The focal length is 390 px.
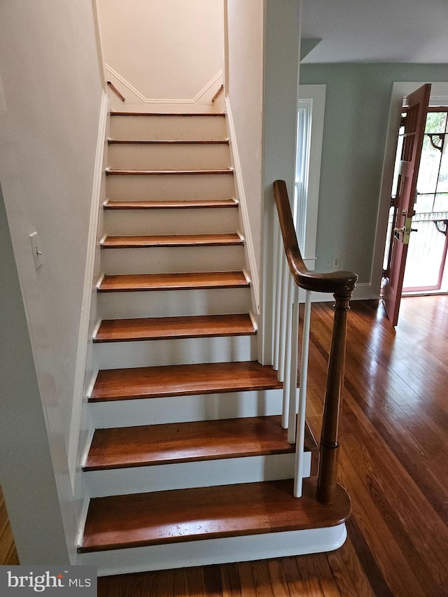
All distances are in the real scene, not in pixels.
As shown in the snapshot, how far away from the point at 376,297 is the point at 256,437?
118 inches

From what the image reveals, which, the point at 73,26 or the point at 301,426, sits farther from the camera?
the point at 73,26

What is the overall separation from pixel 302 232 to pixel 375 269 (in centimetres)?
89

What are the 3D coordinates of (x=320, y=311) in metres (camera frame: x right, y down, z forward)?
(0.97, 0.13, 3.89)

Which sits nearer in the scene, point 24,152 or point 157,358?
point 24,152

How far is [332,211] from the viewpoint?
3.87 metres

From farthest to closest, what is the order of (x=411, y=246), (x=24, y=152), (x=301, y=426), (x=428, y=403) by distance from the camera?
(x=411, y=246)
(x=428, y=403)
(x=301, y=426)
(x=24, y=152)

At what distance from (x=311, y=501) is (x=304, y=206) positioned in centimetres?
290

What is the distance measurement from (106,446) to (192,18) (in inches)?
145

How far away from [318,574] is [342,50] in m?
3.44

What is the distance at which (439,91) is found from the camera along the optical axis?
3.63 metres

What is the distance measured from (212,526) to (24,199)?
1305mm

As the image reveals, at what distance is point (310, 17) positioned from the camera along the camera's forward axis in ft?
7.79

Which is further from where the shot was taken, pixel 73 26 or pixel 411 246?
pixel 411 246

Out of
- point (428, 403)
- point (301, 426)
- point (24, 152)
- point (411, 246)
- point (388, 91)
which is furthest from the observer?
point (411, 246)

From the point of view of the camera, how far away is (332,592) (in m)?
1.38

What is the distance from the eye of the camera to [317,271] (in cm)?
396

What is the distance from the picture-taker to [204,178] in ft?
8.39

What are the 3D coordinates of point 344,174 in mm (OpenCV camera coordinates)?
(1159, -1197, 3771)

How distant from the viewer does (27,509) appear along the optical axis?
47.6 inches

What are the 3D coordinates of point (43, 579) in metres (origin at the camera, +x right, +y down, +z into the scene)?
(-0.58, 0.91, 1.26)

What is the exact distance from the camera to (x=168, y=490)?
5.40 ft

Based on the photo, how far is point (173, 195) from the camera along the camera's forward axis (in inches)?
99.9
